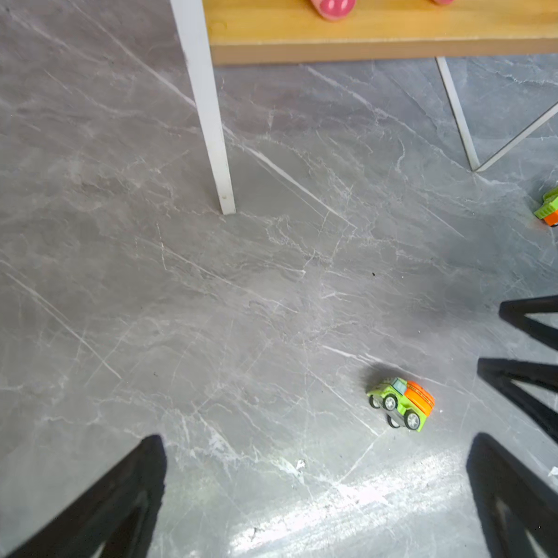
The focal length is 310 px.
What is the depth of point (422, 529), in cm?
26.6
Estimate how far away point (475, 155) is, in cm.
36.4
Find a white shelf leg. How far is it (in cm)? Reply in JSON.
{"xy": [195, 37], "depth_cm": 13.3}
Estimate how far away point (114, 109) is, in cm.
29.3
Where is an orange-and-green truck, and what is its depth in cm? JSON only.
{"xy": [397, 396], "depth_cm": 26.0}
